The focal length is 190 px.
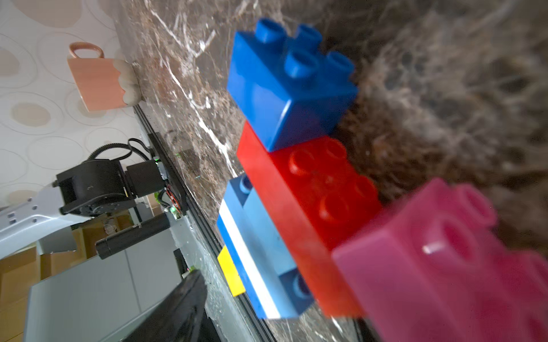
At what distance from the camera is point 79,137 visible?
54.3 centimetres

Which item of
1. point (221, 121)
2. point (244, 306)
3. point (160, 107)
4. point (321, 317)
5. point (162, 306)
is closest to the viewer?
point (162, 306)

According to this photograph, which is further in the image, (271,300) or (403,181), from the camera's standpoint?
(271,300)

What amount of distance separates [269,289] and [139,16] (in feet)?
1.087

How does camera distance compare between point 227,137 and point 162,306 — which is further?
point 227,137

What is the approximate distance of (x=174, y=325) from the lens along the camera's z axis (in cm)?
6.9

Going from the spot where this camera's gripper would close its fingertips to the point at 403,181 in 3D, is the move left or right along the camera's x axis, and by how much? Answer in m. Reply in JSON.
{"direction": "right", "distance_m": 0.043}

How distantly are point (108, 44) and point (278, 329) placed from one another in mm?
659

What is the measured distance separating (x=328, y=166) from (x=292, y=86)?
0.028 meters

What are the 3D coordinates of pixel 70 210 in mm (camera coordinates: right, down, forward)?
(-322, 60, 305)

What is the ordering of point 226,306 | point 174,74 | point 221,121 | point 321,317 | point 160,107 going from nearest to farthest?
1. point 321,317
2. point 221,121
3. point 174,74
4. point 160,107
5. point 226,306

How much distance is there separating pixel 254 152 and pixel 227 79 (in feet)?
0.277

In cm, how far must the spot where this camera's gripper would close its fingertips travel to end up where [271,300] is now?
0.8

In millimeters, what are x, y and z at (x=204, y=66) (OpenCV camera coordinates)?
(-53, -75, 149)

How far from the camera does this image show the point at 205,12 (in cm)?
12.6

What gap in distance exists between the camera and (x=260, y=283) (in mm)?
98

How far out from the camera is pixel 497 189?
0.158ft

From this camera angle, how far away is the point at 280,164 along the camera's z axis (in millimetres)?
61

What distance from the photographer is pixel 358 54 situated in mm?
63

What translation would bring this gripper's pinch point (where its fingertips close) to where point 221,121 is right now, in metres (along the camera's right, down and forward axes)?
(-0.042, -0.087, 0.060)

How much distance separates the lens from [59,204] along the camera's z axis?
304mm

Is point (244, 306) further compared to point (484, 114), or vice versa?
point (244, 306)

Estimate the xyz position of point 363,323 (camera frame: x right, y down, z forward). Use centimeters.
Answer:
(3.6, 5.7, 7.6)

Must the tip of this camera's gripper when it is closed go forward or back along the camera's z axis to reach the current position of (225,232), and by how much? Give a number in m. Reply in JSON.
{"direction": "forward", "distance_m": 0.025}

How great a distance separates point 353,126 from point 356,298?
0.052 metres

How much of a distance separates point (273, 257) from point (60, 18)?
0.643 metres

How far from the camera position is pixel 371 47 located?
0.197 ft
